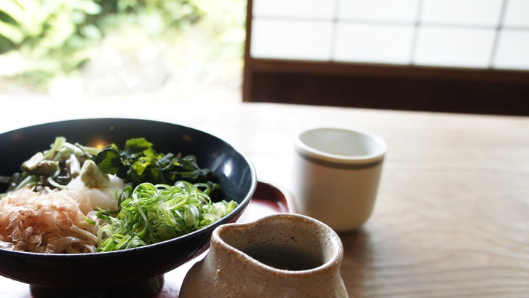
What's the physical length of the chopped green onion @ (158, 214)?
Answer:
7.5 centimeters
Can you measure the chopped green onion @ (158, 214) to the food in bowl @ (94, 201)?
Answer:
6.4 centimeters
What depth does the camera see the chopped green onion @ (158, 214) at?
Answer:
39.8 centimeters
